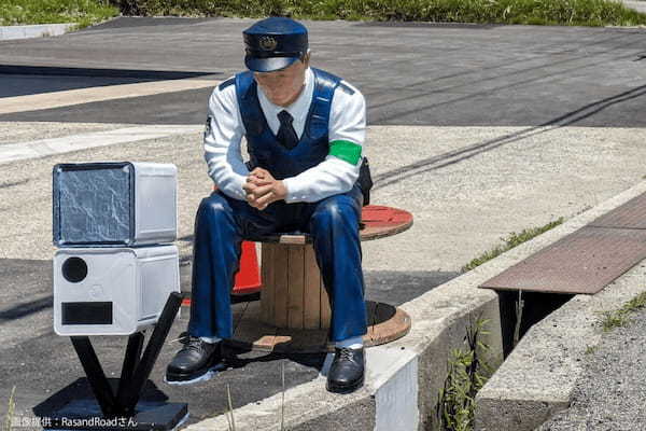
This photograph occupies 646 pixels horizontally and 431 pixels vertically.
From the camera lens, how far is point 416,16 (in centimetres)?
3966

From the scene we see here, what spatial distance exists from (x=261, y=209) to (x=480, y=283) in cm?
214

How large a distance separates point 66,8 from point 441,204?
30.0 meters

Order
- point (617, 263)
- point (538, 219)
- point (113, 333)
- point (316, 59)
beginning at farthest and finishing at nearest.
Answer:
point (316, 59) → point (538, 219) → point (617, 263) → point (113, 333)

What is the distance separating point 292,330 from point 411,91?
15.3 meters

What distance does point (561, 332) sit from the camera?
7.65 metres

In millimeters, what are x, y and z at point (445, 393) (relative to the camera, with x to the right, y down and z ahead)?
(555, 809, 7794)

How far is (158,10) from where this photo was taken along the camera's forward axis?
140ft

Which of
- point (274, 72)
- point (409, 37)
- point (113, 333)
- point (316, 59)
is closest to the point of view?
point (113, 333)

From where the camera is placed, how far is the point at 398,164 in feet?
49.0

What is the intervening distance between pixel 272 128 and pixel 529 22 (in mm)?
31486

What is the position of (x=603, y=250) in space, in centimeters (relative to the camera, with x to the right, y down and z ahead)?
(156, 19, 956)

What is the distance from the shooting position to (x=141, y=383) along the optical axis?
6065 mm

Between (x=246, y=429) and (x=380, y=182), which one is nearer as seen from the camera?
(x=246, y=429)

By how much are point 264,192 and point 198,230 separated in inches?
12.9

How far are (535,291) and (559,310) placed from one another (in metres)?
0.36

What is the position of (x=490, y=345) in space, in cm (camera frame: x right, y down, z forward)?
(83, 64, 849)

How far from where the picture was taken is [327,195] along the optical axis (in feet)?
22.3

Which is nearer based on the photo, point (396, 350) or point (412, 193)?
point (396, 350)

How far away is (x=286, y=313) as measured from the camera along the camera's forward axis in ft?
24.4

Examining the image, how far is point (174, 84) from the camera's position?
2360 centimetres

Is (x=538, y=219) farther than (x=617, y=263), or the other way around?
(x=538, y=219)

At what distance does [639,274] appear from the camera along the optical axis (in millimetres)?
8828
